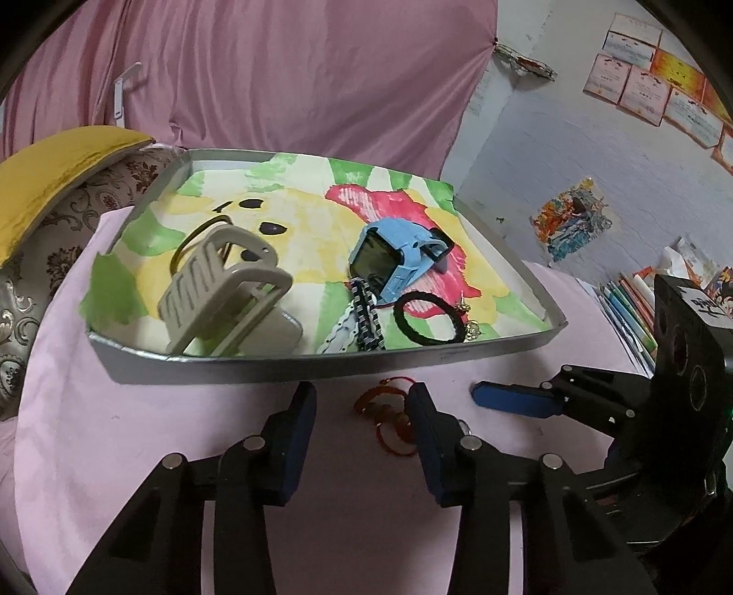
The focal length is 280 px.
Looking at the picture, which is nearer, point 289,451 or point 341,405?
point 289,451

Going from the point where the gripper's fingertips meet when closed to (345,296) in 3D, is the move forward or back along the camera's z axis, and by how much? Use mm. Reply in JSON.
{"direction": "forward", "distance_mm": 53}

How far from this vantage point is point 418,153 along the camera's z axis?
117.1 centimetres

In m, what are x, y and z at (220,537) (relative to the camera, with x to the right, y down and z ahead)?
(-0.030, 0.047, 0.041)

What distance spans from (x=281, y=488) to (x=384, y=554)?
0.233ft

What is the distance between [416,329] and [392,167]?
1264 mm

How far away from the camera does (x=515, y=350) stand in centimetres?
20.4

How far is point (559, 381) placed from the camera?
0.146 metres

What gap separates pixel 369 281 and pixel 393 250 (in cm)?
2.8

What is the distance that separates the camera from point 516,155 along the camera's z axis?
1039 millimetres

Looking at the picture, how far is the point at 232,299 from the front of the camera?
119 mm

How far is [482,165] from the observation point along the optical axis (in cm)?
125.1

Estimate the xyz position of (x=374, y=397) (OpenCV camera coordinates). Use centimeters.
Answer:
(0.7, 4.0, 14.1)

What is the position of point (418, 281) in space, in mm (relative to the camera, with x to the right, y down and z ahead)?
(46, -30, 224)

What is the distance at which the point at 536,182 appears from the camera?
37.94 inches

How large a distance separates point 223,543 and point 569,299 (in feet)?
1.638

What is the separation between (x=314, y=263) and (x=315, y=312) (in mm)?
48

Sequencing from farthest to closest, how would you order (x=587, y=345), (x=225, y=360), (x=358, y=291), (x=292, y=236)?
(x=587, y=345)
(x=292, y=236)
(x=358, y=291)
(x=225, y=360)

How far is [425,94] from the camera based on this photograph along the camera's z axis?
3.052ft

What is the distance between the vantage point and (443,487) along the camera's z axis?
0.212 ft

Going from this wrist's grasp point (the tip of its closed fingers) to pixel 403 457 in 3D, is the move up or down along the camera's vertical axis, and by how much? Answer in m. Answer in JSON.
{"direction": "down", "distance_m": 0.034}

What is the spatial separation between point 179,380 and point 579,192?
1261mm

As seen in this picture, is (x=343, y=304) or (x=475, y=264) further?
(x=475, y=264)

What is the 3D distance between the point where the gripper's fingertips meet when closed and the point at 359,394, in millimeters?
13

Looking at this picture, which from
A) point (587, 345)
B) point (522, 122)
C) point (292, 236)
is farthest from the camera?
point (522, 122)

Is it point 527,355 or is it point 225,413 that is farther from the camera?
point 527,355

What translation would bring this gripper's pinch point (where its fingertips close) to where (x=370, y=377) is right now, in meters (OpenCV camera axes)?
(0.005, -0.003, 0.021)
